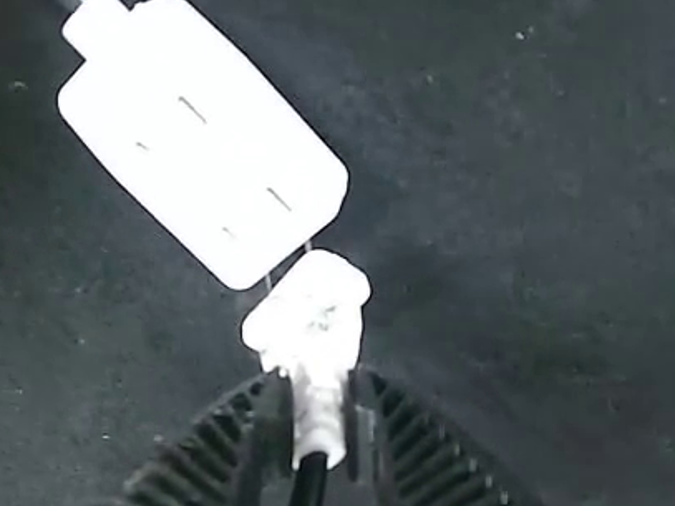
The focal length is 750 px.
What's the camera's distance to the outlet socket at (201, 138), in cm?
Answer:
13.6 cm
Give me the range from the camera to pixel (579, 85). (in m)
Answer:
0.143 m
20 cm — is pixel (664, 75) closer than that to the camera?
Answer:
yes
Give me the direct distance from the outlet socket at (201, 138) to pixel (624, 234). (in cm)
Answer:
8.7 cm
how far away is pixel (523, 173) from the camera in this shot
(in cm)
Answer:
15.1 cm
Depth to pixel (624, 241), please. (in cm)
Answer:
15.5 cm
